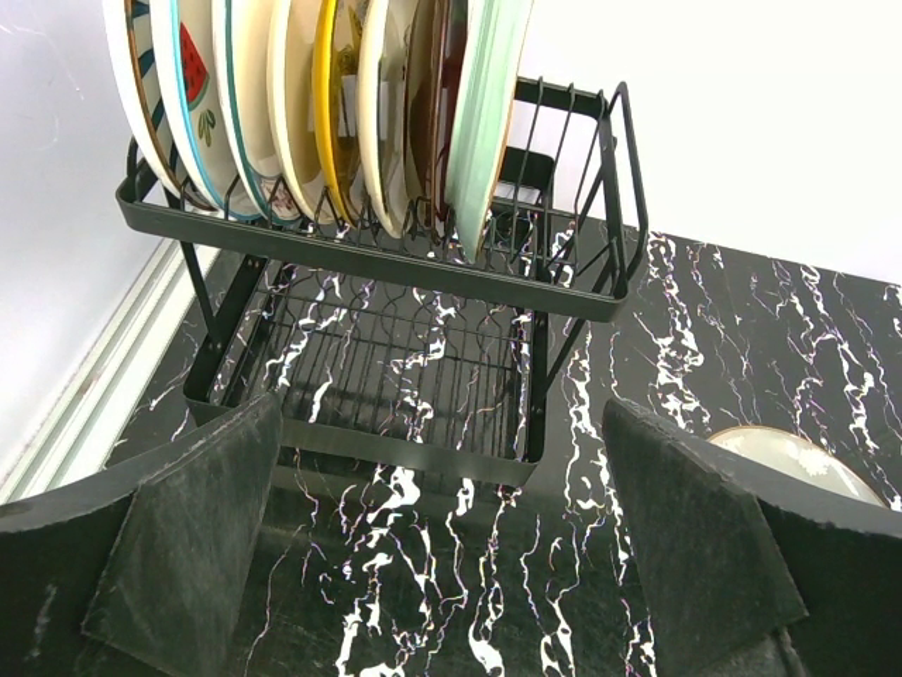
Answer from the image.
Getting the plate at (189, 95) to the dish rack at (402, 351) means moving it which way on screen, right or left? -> right
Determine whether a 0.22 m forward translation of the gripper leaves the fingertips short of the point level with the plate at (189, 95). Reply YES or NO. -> NO
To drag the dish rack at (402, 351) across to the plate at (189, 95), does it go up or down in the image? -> up
